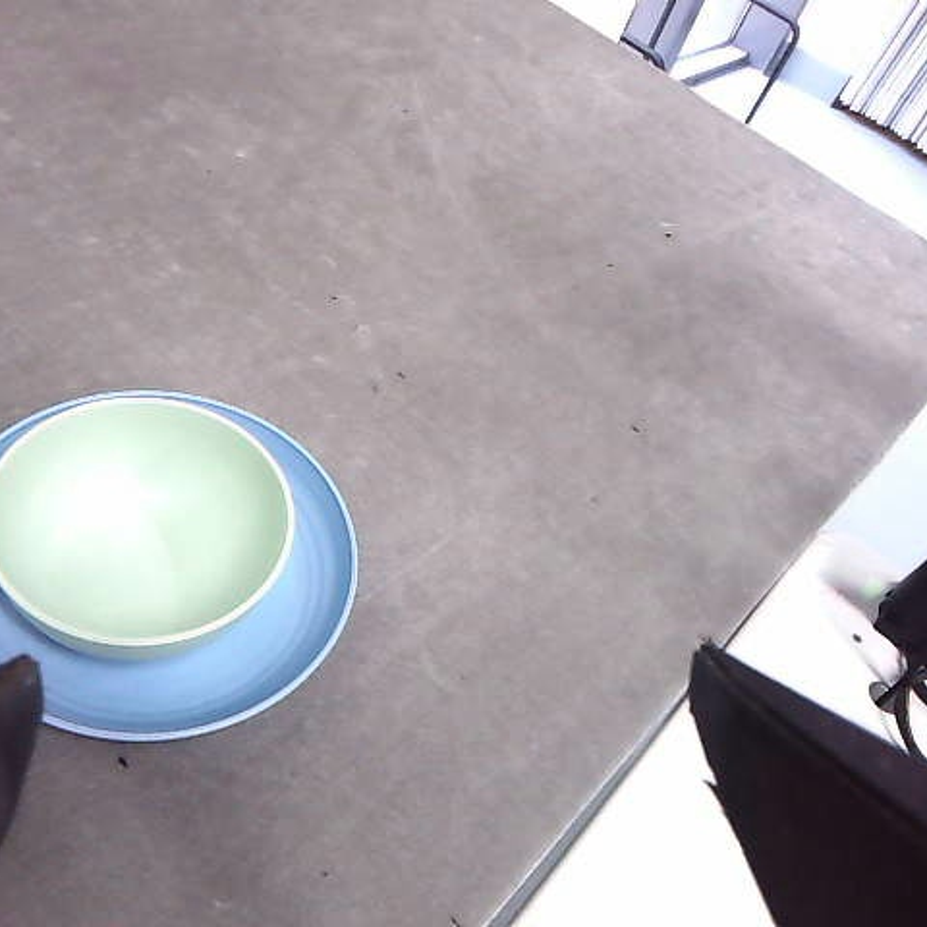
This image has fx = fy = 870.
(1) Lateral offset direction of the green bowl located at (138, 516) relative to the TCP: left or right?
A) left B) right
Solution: A
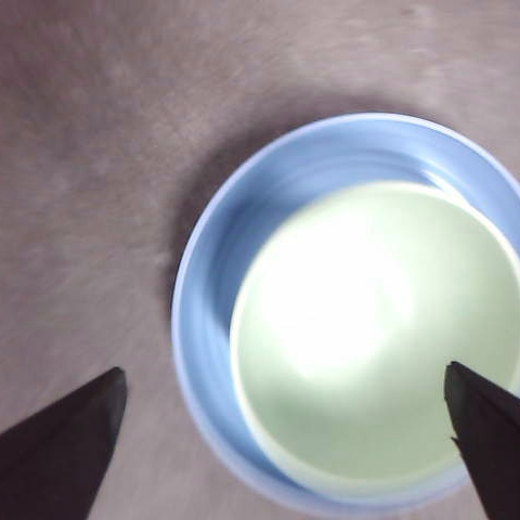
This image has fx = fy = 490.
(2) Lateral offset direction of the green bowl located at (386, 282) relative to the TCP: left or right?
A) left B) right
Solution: B
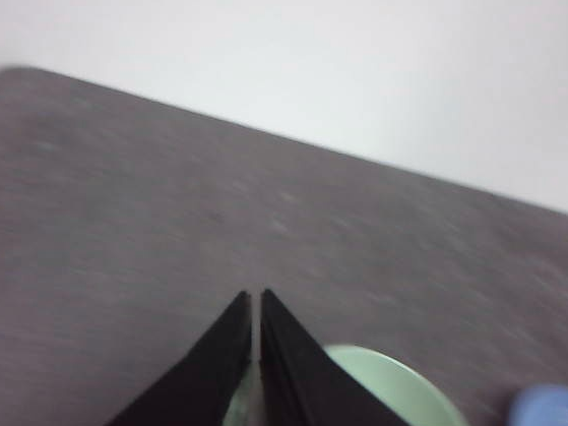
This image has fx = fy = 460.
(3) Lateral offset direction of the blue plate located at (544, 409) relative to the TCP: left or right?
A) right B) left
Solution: A
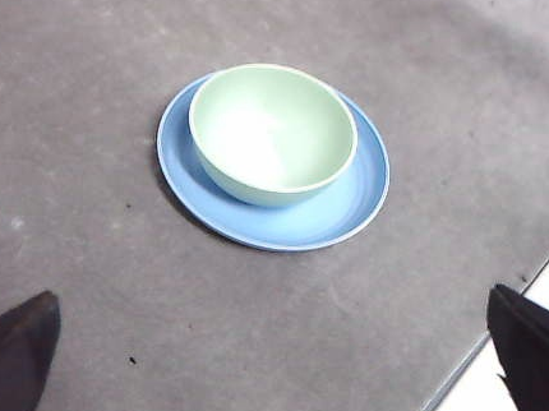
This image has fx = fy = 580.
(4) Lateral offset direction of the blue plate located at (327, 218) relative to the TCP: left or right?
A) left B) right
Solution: B
